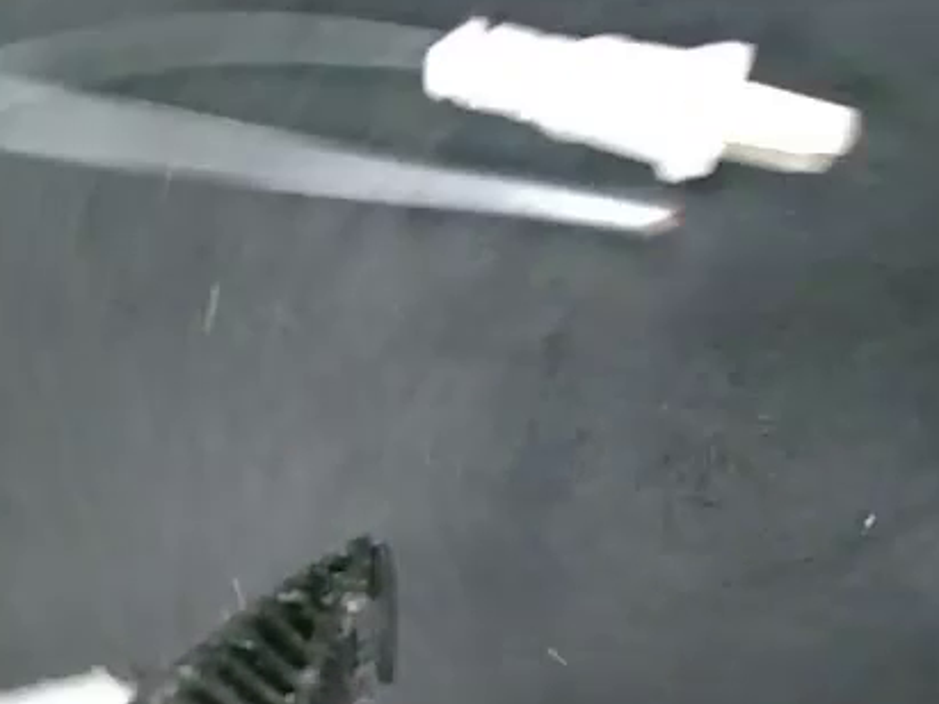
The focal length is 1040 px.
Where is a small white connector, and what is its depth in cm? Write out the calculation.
Pixel: (636, 92)
Endpoints: (424, 87), (856, 126)
Size in pixels = √((856 - 424)² + (126 - 87)²) = 434 px
Physical size ≈ 6.3 cm
Distance = focal length × physical size / size in pixels = 1040 × 6.3 / 434 = 15.1 cm
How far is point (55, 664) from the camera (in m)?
0.23
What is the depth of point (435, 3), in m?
0.15
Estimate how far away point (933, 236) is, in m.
0.16
